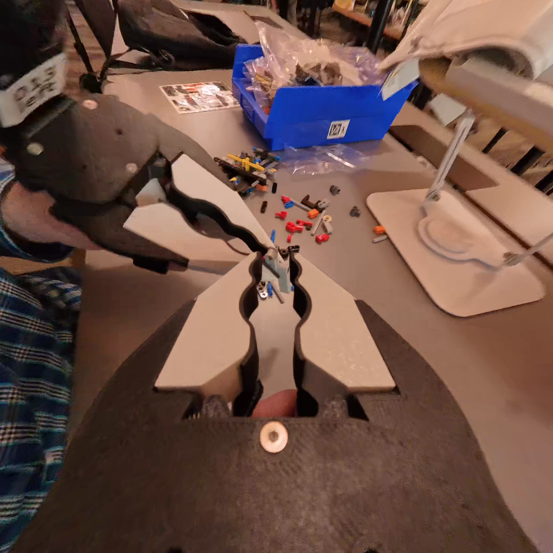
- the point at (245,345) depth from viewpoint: 0.07 metres.
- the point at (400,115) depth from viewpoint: 0.59 metres.
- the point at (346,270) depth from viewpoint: 0.29 metres.
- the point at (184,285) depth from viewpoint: 0.26 metres.
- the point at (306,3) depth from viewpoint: 3.41 metres.
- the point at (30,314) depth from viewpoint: 0.17 metres.
